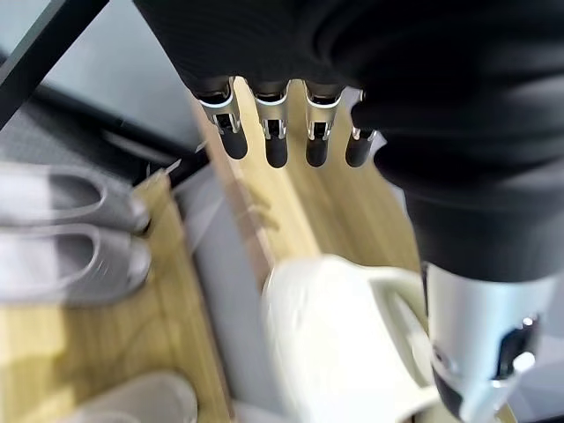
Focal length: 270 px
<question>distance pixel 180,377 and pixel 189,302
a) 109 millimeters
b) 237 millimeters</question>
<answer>a</answer>
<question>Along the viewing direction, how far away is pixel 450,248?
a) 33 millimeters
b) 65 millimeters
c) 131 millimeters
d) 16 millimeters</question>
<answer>b</answer>
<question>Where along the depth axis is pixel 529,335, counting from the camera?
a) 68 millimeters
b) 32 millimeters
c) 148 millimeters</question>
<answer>a</answer>
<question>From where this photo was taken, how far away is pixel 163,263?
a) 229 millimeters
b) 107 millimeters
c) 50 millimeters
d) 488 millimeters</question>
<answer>d</answer>
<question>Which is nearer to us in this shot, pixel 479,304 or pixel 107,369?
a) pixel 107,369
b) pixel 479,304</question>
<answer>b</answer>
